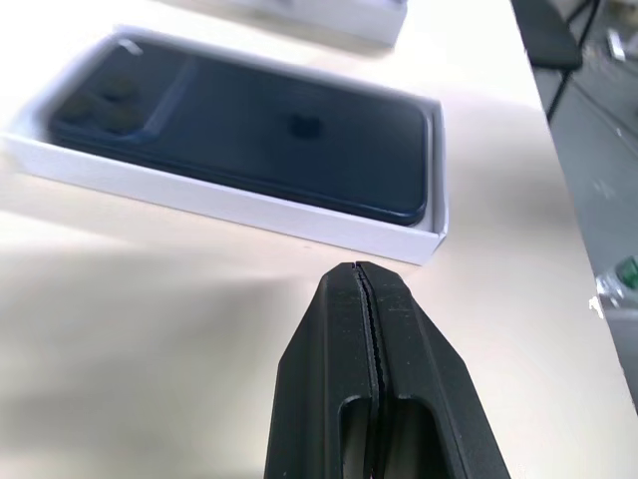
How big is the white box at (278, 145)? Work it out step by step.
Physical size ≈ 17.2 cm
Edges: (42, 90), (444, 185)
Apparent size = √((444 - 42)² + (185 - 90)²) = 413 px
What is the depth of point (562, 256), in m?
0.176
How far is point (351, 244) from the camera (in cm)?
15.2
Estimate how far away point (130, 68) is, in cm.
17.4
